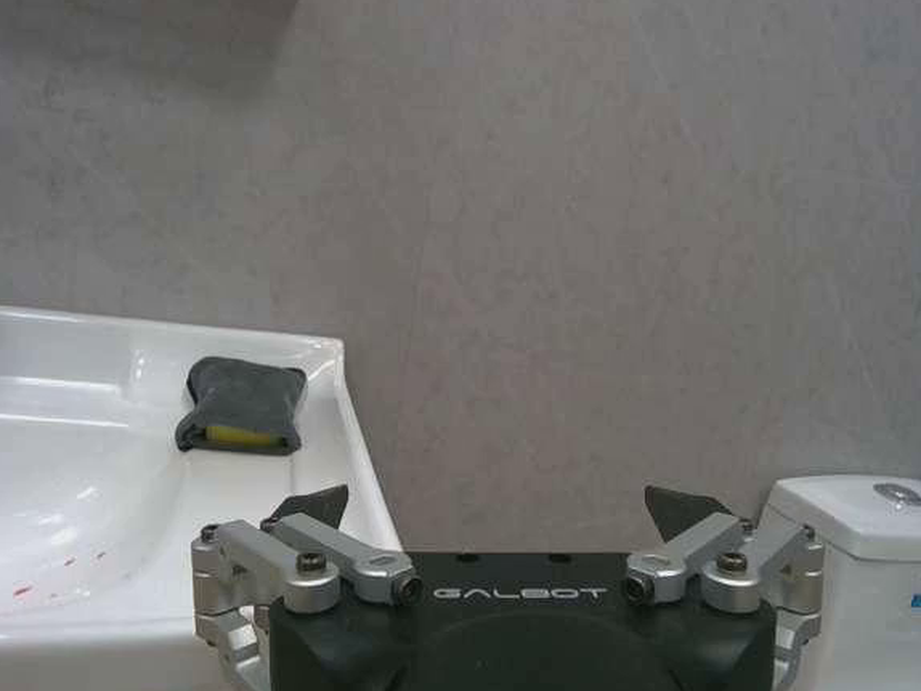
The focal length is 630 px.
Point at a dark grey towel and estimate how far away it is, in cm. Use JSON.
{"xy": [238, 393], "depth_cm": 58.0}
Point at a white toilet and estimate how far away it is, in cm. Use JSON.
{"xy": [897, 653], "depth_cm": 87.1}
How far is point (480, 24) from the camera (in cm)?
69.5
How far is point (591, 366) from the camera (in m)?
0.840
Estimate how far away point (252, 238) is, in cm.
68.6
